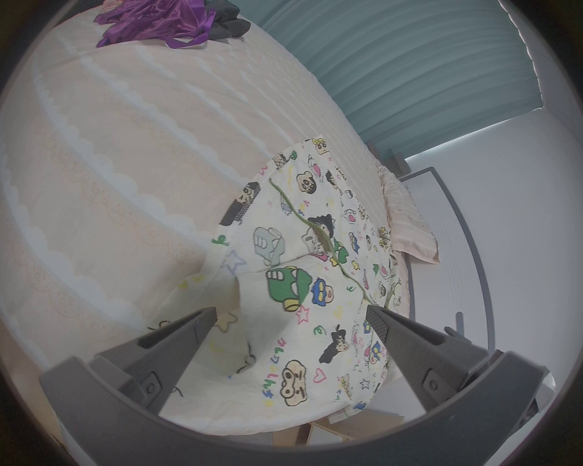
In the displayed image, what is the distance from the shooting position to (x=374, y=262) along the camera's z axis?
37.2cm

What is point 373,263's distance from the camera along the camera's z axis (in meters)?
0.366

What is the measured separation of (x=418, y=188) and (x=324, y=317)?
1.384 meters

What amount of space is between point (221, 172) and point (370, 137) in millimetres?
1683

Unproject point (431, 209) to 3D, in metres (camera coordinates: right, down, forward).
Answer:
(0.997, -0.164, 0.869)

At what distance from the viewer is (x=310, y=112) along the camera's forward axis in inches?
15.80

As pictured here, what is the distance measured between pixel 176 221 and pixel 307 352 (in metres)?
0.186

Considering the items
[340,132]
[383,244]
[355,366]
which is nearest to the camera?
[355,366]

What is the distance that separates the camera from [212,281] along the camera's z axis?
107 millimetres

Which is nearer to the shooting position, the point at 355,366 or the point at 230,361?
the point at 230,361

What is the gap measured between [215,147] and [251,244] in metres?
0.112

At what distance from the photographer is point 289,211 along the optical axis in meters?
0.204

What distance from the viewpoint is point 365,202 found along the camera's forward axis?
18.70 inches

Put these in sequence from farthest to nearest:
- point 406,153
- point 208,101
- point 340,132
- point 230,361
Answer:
point 406,153 → point 340,132 → point 208,101 → point 230,361

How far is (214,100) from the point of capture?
0.160m

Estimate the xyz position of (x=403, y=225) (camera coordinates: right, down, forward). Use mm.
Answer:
(543, -36, 658)

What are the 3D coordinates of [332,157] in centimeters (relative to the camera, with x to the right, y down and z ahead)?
(11.0, -19.9, 38.3)

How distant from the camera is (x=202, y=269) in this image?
11.2 cm

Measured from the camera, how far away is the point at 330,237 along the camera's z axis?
8.75 inches

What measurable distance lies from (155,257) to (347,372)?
29.0 centimetres

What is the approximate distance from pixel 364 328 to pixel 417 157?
176.4cm

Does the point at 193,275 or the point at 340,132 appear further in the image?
the point at 340,132

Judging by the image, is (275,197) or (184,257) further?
(275,197)
